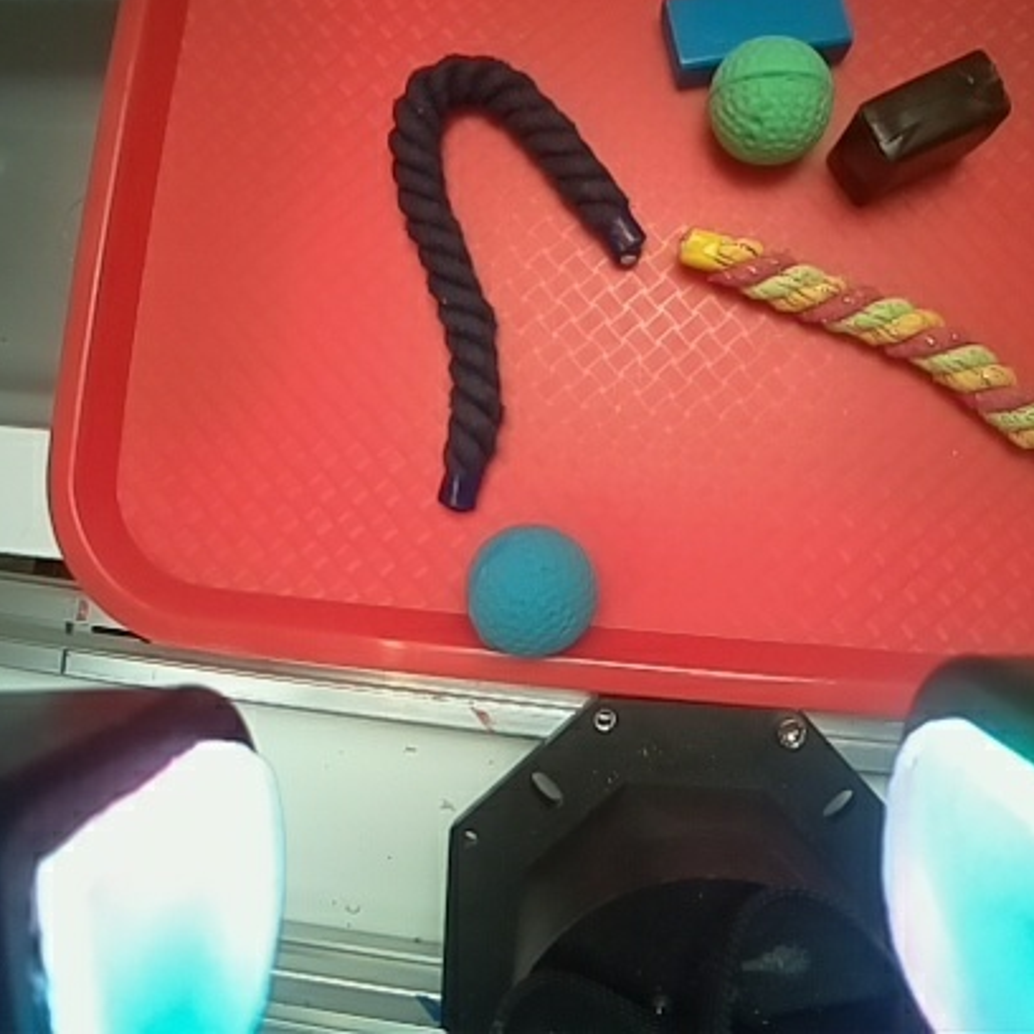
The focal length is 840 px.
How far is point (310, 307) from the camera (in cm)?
27.7
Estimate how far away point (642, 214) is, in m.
0.275
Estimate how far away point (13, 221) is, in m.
0.299
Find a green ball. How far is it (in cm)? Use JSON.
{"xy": [771, 84], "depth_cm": 25.0}
